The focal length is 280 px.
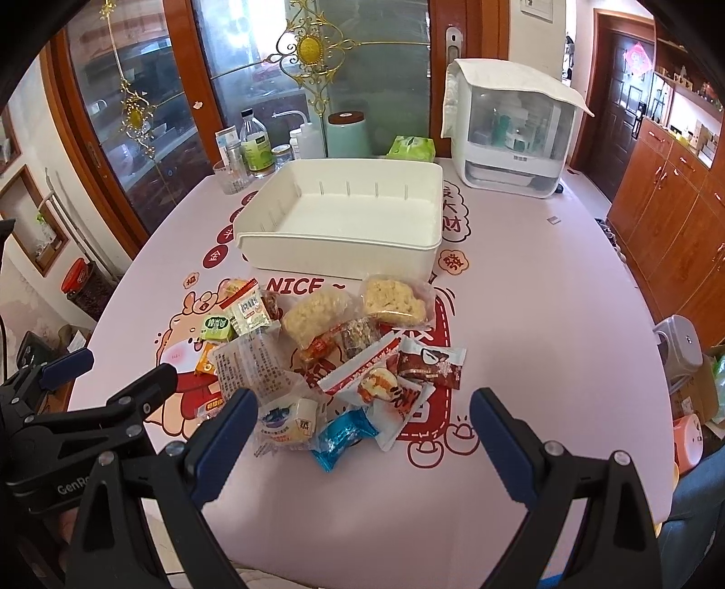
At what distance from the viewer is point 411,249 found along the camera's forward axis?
326mm

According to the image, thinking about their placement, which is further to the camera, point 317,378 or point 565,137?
point 565,137

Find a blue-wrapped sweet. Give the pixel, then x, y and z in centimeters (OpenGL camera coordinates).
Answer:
(342,437), at (-2.1, -12.6, -25.8)

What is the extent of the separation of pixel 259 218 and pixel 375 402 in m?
0.376

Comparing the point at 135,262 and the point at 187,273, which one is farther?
the point at 135,262

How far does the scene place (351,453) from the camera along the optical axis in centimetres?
27.5

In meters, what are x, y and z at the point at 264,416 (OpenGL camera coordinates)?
(-0.101, -0.107, -0.258)

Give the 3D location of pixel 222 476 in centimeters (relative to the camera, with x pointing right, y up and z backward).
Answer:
(-4.8, -5.6, -7.3)

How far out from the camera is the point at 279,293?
410mm

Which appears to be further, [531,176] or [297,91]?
[297,91]

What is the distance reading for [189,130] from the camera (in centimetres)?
132.6

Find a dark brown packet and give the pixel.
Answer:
(432, 362)

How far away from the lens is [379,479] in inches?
10.06

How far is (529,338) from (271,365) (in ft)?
1.086

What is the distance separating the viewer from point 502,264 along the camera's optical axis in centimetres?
41.2

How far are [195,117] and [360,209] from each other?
0.634m

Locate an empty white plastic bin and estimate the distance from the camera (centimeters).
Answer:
[353,213], 50.9 centimeters

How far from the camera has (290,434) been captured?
0.252 meters

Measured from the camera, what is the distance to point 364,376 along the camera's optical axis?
254mm

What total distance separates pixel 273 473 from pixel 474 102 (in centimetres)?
66.6
